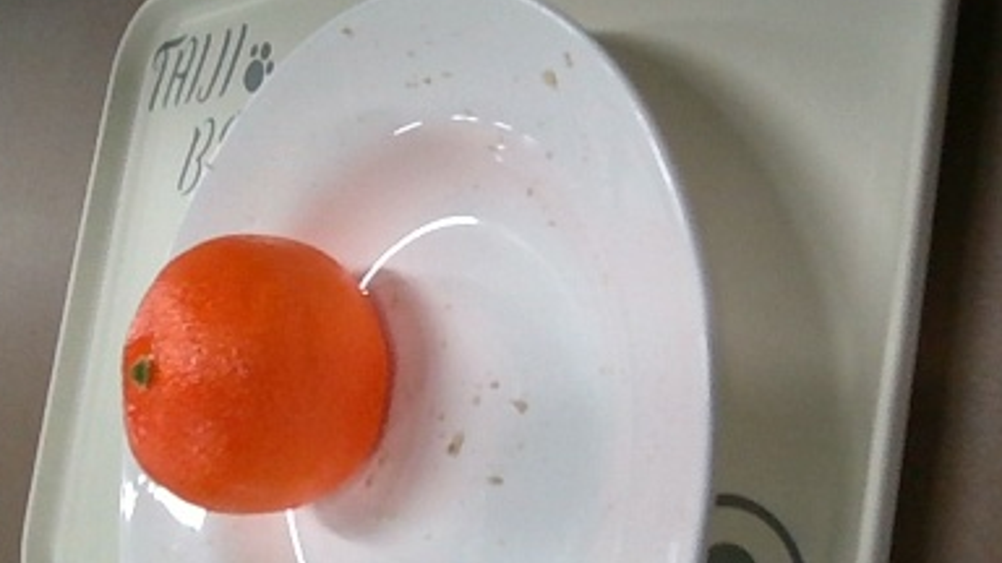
If the robot shifts sideways to the camera's right, does it go toward or away from the orange near (x=259, y=345)?
A) toward B) away from
B)
Would the horizontal pixel coordinate of the centre be larger than that of the orange near (x=259, y=345)?
A) no B) yes
B)
